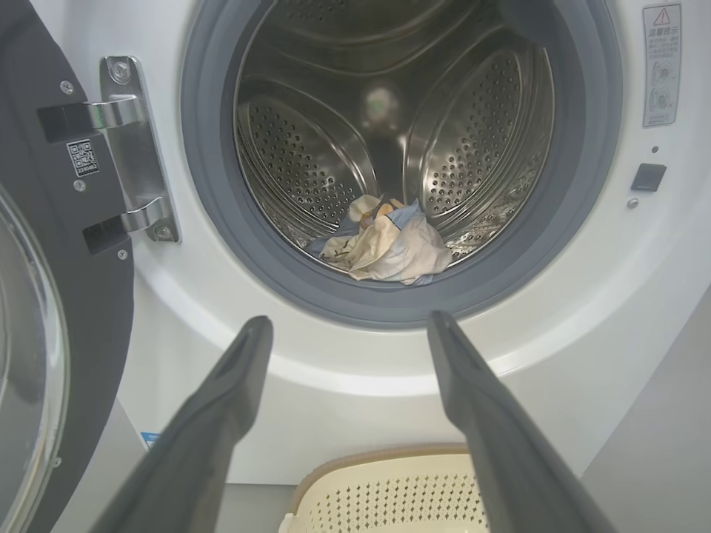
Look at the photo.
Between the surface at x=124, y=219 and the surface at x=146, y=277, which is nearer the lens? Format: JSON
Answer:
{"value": "surface at x=124, y=219"}
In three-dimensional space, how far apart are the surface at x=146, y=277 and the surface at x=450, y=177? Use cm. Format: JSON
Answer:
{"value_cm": 50.2}
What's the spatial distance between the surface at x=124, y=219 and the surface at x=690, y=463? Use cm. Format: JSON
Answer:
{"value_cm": 87.7}
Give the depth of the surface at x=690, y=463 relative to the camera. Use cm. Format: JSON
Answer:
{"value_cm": 56.5}
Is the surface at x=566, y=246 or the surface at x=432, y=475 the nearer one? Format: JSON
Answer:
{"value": "surface at x=566, y=246"}
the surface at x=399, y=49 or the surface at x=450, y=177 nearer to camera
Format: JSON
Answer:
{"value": "surface at x=399, y=49"}
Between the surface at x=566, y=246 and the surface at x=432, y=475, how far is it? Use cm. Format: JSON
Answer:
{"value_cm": 32.1}
